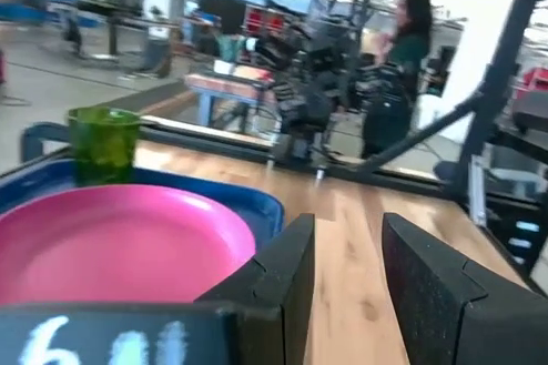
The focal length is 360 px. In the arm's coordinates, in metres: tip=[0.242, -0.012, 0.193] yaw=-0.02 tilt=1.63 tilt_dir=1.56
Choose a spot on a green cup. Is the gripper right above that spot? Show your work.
Green cup: at (103, 128)
Where the gripper would land: below the picture
Error right in the picture: about -0.272 m
Error up in the picture: about 0.344 m
Picture right, in the arm's axes = (cos(yaw), sin(yaw)) = (cos(-0.02), sin(-0.02)) = (1.000, -0.020)
Picture up, in the arm's axes = (-sin(yaw), cos(yaw)) = (0.020, 1.000)
Move = error right * picture right + error up * picture up = -0.272 * (1.000, -0.020) + 0.344 * (0.020, 1.000) = (-0.265, 0.349) m
New position = tip + move = (0.242, -0.012) + (-0.265, 0.349) = (-0.023, 0.337) m
Distance to move = sqrt((-0.265)^2 + 0.349^2) = 0.438 m
Lined up (within 0.02 m)? 0.438 >= 0.02, so no
